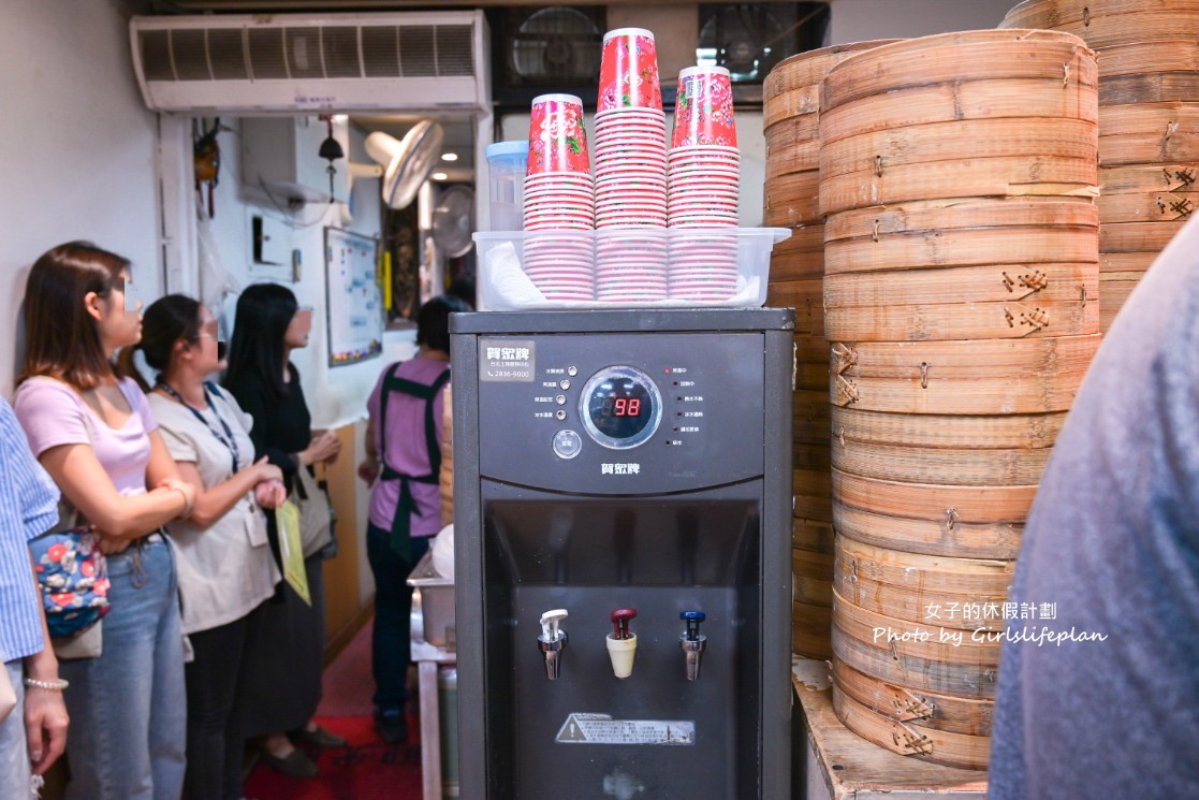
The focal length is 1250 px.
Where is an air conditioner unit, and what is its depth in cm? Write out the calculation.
Pixel: (313, 61)
Edge pixels: (133, 61), (485, 61)
Apparent size = 485 − 133 = 352 px
Physical size ≈ 85.8 cm
Depth = focal length × physical size / apparent size = 1250 × 85.8 / 352 = 304.7 cm
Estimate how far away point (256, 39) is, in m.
3.03
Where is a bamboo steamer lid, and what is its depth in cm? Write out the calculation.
Pixel: (959, 144)
Edge pixels: (819, 154), (1097, 132)
Apparent size = √((1097 − 819)² + (154 − 132)²) = 279 px
Physical size ≈ 30.1 cm
Depth = focal length × physical size / apparent size = 1250 × 30.1 / 279 = 134.9 cm
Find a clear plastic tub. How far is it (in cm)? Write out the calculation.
Pixel: (626, 267)
Edge pixels: (480, 270), (768, 265)
Apparent size = √((768 − 480)² + (270 − 265)²) = 288 px
Physical size ≈ 34.8 cm
Depth = focal length × physical size / apparent size = 1250 × 34.8 / 288 = 151.0 cm
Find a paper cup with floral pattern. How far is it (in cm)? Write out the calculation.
Pixel: (704, 108)
Edge pixels: (703, 144), (705, 68)
Apparent size = √((705 − 703)² + (144 − 68)²) = 76 px
Physical size ≈ 9.3 cm
Depth = focal length × physical size / apparent size = 1250 × 9.3 / 76 = 153.0 cm
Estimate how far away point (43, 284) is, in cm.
243.0
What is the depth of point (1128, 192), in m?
1.53
